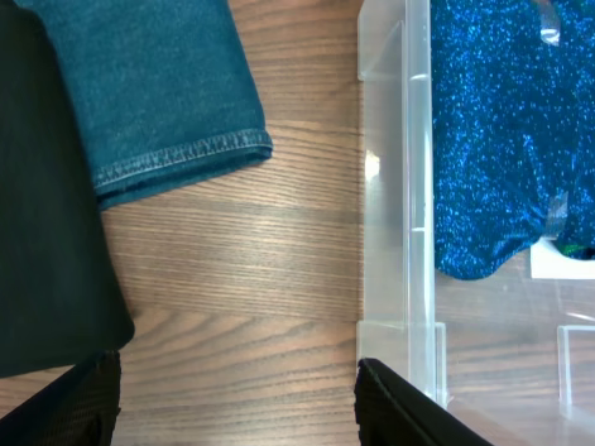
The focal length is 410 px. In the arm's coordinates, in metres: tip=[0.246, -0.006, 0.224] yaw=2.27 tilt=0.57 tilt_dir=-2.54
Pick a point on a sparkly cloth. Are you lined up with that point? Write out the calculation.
Sparkly cloth: at (536, 100)
Going straight down, the gripper lands at: (216, 302)
Error right in the picture ≈ 0.251 m
Error up in the picture ≈ 0.163 m
Picture right, in the arm's axes = (cos(yaw), sin(yaw)) = (cos(2.27), sin(2.27)) = (-0.644, 0.765)
Picture up, in the arm's axes = (-sin(yaw), cos(yaw)) = (-0.765, -0.644)
Move = error right · picture right + error up · picture up = 0.251 · (-0.644, 0.765) + 0.163 · (-0.765, -0.644) = (-0.286, 0.087) m
New position = tip + move = (0.246, -0.006) + (-0.286, 0.087) = (-0.040, 0.081) m
Distance to move = √((-0.286)² + 0.087²) = 0.299 m
Lined up (within 0.02 m)? 0.299 ≥ 0.02, so no
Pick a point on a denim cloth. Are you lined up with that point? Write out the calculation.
Denim cloth: at (152, 58)
Going straight down, the gripper lands at: (216, 302)
Error right in the picture ≈ -0.049 m
Error up in the picture ≈ 0.170 m
Picture right, in the arm's axes = (cos(yaw), sin(yaw)) = (cos(2.27), sin(2.27)) = (-0.644, 0.765)
Picture up, in the arm's axes = (-sin(yaw), cos(yaw)) = (-0.765, -0.644)
Move = error right · picture right + error up · picture up = -0.049 · (-0.644, 0.765) + 0.170 · (-0.765, -0.644) = (-0.098, -0.147) m
New position = tip + move = (0.246, -0.006) + (-0.098, -0.147) = (0.148, -0.153) m
Distance to move = √((-0.098)² + (-0.147)²) = 0.177 m
Lined up (within 0.02 m)? 0.177 ≥ 0.02, so no
